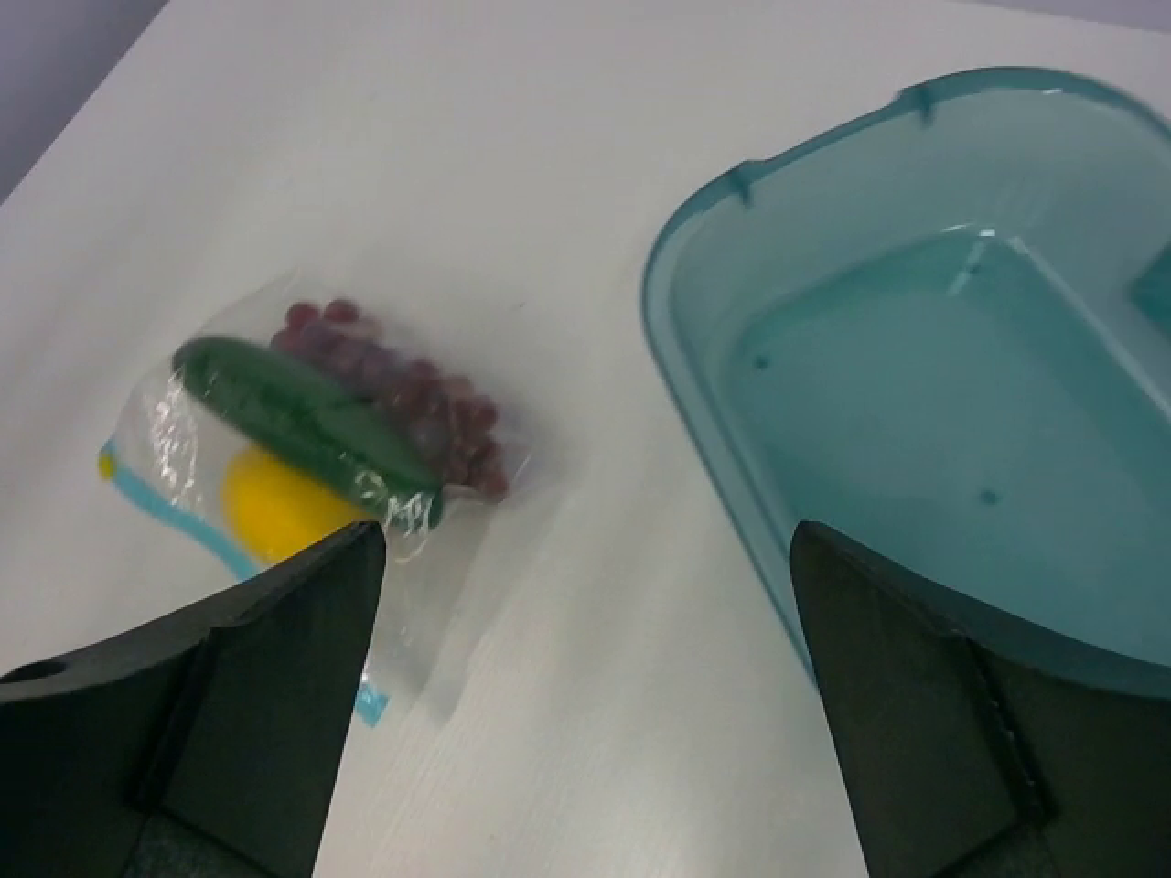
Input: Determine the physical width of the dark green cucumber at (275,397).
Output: about 4.2 cm
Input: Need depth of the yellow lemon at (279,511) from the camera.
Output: about 33.9 cm
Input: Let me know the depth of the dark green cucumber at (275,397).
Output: about 33.2 cm
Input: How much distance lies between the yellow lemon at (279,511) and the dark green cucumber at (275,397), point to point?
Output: about 5.4 cm
